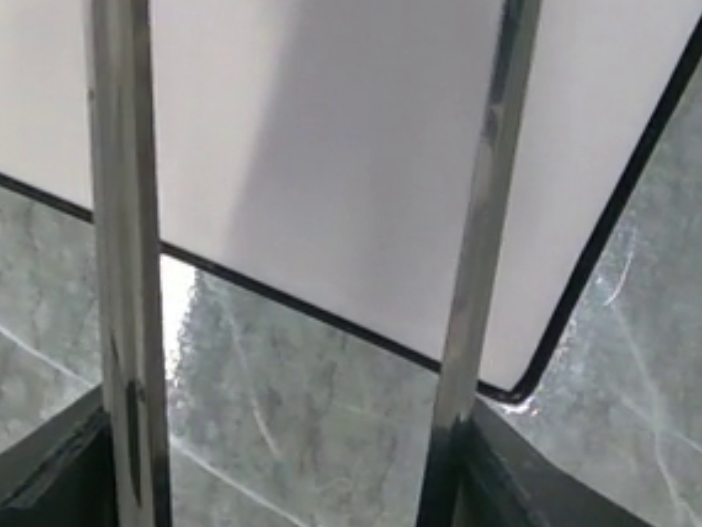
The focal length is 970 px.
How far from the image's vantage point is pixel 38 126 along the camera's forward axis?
0.589 feet

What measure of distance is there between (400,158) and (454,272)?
0.023 m

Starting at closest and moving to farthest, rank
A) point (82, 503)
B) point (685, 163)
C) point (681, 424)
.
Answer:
1. point (82, 503)
2. point (685, 163)
3. point (681, 424)

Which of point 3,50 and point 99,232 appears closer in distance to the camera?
point 3,50

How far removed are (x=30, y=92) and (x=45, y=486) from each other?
0.330 feet

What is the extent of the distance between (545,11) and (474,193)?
3.4cm

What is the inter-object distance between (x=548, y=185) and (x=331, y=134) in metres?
0.040

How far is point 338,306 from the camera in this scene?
182 millimetres

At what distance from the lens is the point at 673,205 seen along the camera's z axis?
0.195 m

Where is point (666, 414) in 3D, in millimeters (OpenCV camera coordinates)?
(69, 33, 212)

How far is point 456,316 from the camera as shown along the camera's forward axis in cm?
17.8

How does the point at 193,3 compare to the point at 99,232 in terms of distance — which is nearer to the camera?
the point at 193,3

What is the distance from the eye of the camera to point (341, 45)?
0.171m

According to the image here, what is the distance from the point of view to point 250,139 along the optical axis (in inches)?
6.97

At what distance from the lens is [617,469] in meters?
0.217

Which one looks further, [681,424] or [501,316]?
[681,424]

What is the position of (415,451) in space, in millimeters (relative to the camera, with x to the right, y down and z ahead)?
(15, 43, 219)

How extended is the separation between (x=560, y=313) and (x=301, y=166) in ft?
0.178

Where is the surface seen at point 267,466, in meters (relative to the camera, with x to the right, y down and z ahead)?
(-0.019, 0.047, 0.223)

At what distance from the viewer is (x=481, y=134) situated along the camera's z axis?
0.565 ft

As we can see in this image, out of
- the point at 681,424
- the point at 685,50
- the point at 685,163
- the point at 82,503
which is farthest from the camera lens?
the point at 681,424

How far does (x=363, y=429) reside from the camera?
0.715ft
